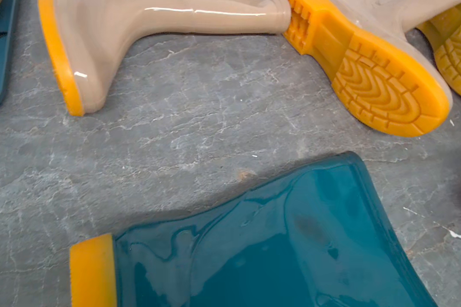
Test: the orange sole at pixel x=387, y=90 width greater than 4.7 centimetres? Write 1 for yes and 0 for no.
1
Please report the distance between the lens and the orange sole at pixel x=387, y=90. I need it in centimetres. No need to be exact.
31 centimetres
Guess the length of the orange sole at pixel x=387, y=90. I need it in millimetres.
209 millimetres
